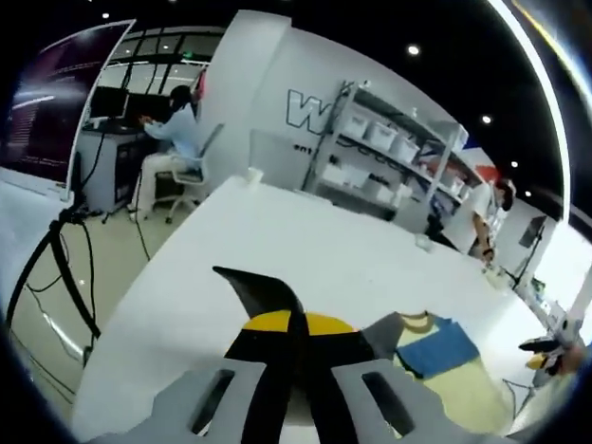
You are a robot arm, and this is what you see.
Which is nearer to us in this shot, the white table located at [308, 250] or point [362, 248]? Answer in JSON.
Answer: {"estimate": "white table located at [308, 250]"}
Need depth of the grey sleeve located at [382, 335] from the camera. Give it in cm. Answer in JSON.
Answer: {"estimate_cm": 31.0}
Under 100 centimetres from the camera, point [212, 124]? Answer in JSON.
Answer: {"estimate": false}
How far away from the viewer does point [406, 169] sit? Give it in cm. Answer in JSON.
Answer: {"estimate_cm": 259.9}
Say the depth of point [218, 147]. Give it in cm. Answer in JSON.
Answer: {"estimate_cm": 221.5}
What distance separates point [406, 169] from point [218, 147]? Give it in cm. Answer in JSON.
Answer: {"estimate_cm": 261.0}
